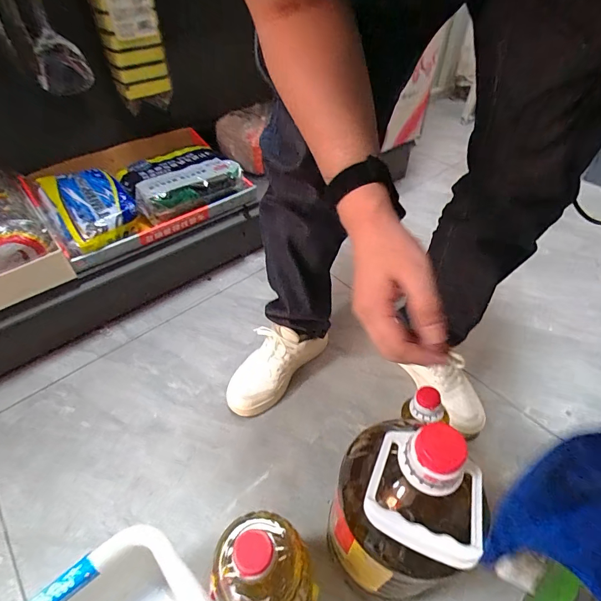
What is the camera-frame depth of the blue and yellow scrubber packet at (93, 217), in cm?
77.7
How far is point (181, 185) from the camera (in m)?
0.827
